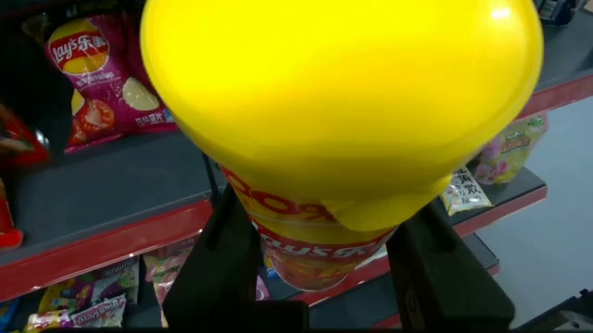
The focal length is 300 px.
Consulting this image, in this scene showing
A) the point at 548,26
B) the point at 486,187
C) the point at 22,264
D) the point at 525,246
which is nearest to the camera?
the point at 22,264

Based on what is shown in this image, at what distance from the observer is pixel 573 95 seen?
494 mm

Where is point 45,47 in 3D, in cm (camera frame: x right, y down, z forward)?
(-33.8, -17.1, 40.4)

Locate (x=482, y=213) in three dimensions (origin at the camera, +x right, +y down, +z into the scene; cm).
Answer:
(51.0, 11.0, 81.7)

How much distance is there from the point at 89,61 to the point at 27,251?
0.245 meters

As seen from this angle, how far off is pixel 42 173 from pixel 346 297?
3.017ft

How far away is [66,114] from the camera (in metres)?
0.477

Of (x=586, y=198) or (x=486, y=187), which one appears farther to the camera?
(x=586, y=198)

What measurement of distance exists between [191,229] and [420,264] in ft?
1.055

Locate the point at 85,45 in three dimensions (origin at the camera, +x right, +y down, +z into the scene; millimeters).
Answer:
(-279, -170, 396)

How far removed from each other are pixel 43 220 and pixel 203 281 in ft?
1.298

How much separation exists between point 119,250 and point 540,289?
4.874ft

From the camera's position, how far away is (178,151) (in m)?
0.424

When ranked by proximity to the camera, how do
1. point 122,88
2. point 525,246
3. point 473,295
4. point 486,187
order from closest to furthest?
point 473,295
point 122,88
point 486,187
point 525,246

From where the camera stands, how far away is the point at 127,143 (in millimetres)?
444

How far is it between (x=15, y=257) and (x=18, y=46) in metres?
0.314

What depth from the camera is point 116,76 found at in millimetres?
412

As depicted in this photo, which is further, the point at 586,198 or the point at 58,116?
the point at 586,198

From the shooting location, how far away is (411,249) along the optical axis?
0.078m

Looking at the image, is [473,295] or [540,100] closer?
[473,295]

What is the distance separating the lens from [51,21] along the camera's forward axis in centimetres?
41.0

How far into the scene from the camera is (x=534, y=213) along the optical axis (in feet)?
4.552

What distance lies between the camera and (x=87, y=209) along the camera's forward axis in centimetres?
35.9
